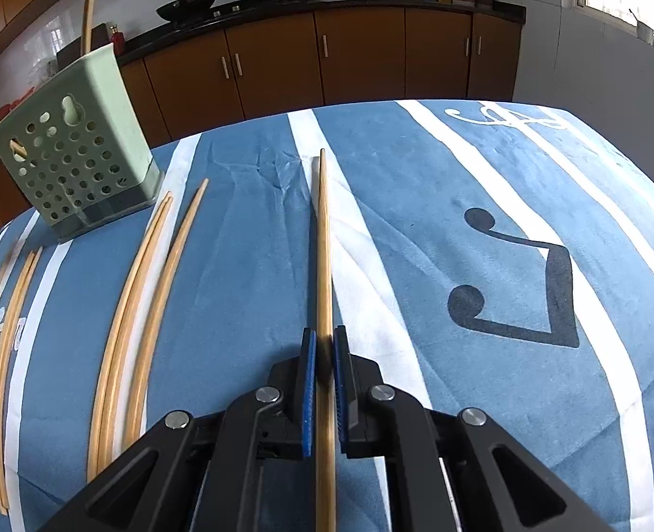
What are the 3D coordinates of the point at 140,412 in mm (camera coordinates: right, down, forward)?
(-93, 74, 112)

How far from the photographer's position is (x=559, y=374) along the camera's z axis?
0.11 meters

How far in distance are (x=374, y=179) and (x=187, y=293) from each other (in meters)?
0.15

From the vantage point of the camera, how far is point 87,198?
19.2 cm

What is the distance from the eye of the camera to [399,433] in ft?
0.21

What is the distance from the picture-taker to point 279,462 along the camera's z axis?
10.0 centimetres

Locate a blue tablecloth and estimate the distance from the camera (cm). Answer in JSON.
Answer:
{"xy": [493, 167], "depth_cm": 21.8}

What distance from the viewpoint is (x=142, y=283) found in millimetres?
165

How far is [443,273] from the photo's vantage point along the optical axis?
0.15m

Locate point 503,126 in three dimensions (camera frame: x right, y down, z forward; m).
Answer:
(0.210, -0.164, 0.276)

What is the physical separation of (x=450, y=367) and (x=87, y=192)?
0.968ft

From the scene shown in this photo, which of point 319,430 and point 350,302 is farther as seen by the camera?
point 350,302

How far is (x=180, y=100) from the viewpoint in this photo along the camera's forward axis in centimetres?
107.3

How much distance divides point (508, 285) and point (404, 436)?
120 millimetres

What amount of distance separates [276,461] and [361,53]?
57.16 inches

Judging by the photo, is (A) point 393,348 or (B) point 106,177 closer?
(A) point 393,348

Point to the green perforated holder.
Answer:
(73, 163)

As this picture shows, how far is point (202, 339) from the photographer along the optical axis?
13.9cm

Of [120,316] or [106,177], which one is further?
[106,177]
